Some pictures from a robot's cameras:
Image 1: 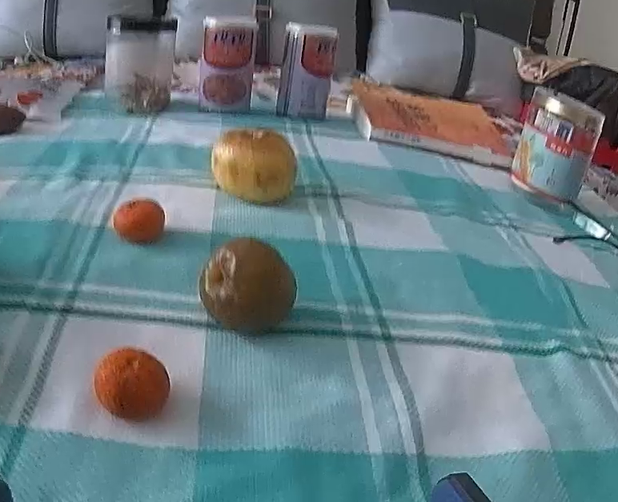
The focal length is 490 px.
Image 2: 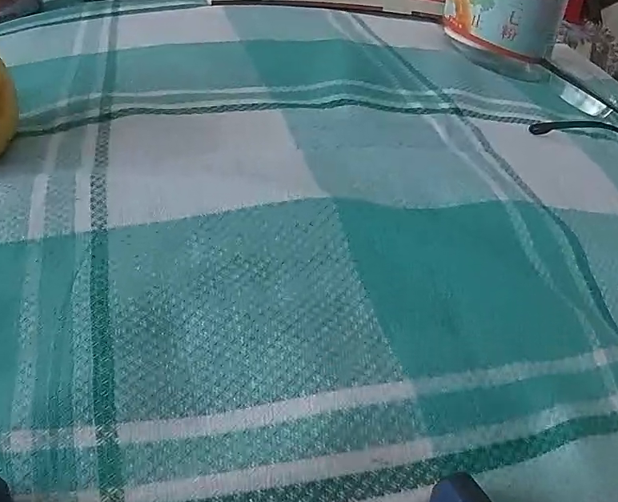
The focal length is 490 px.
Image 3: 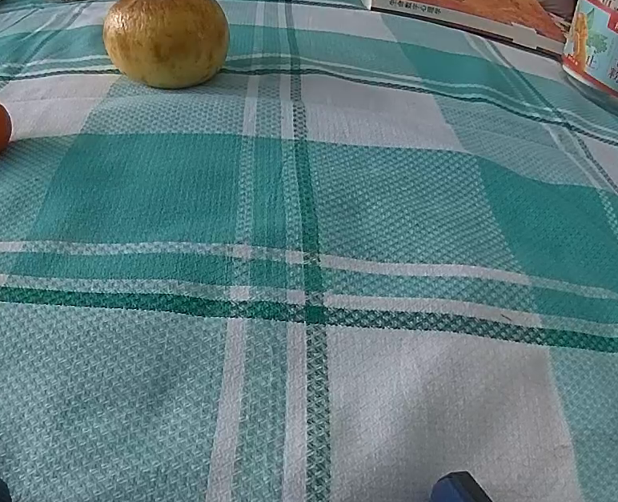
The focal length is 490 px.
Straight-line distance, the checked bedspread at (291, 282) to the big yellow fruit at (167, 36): 14.5 centimeters.
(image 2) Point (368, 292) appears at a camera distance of 14.9 centimeters.
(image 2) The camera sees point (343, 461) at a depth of 11.0 centimeters.
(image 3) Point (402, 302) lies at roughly 15.2 centimeters from the camera.
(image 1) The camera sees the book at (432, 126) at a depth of 61.2 centimeters.
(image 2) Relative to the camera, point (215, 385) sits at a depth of 12.0 centimeters.
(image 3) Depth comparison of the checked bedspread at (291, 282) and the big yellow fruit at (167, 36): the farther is the big yellow fruit.
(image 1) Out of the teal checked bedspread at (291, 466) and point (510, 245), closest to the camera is the teal checked bedspread at (291, 466).
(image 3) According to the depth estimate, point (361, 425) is 11.9 centimeters from the camera.
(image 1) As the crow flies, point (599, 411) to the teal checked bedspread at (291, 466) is 19.6 centimeters.
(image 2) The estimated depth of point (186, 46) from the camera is 27.6 centimeters.
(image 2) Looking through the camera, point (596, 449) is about 12.1 centimeters away.
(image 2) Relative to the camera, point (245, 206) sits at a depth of 16.9 centimeters.
